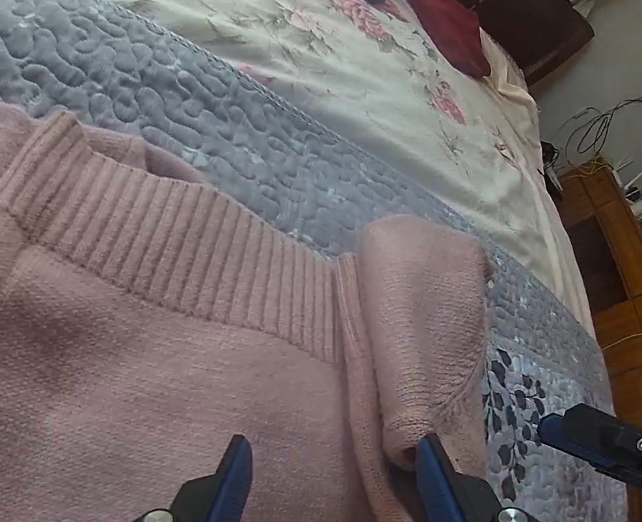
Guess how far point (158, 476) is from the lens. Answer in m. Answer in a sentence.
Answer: The estimated depth of point (158, 476) from the camera is 0.139m.
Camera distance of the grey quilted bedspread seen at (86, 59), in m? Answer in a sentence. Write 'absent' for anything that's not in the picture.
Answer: The distance between the camera and the grey quilted bedspread seen at (86, 59) comes out to 0.226m.
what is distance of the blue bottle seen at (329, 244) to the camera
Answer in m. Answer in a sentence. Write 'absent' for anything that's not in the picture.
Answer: absent
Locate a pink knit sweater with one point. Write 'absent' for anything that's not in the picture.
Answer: (125, 366)
